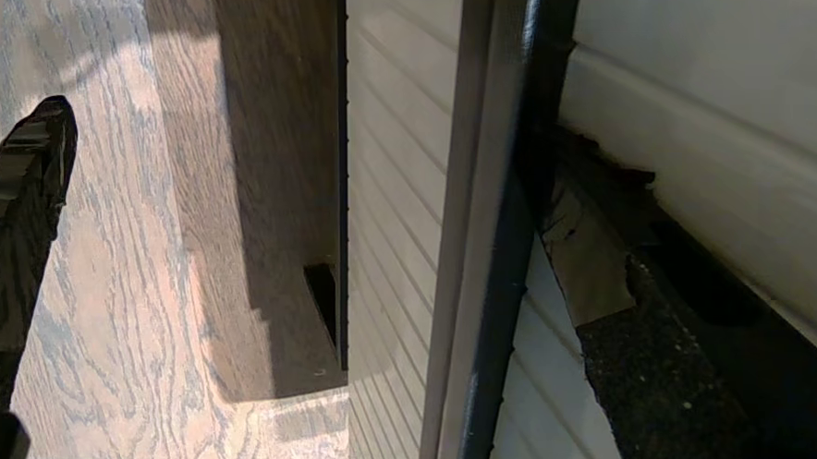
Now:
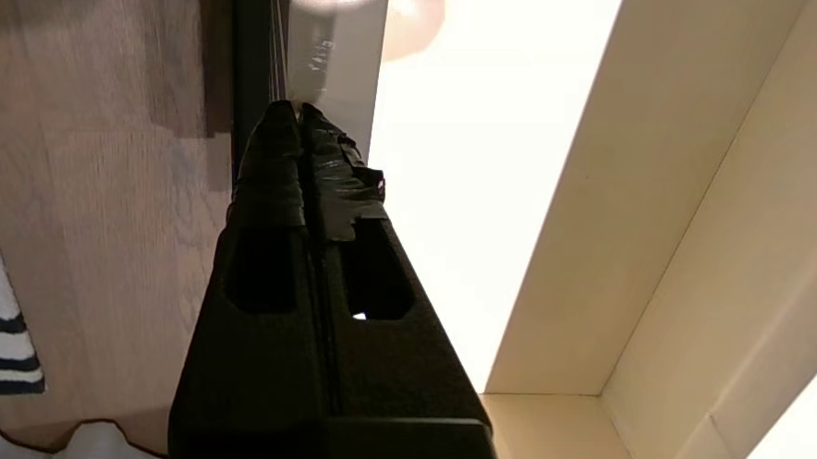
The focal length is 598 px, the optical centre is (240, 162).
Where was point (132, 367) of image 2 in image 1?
out of view
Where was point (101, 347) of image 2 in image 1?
out of view
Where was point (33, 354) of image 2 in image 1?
out of view
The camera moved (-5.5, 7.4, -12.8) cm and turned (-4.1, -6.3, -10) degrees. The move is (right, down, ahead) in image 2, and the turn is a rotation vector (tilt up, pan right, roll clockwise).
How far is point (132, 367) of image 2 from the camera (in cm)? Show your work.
In image 1: out of view, so can't triangulate
Depth by eye ≈ 80.9 cm
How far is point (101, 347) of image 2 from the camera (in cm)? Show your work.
In image 1: out of view, so can't triangulate
Depth by eye ≈ 78.7 cm
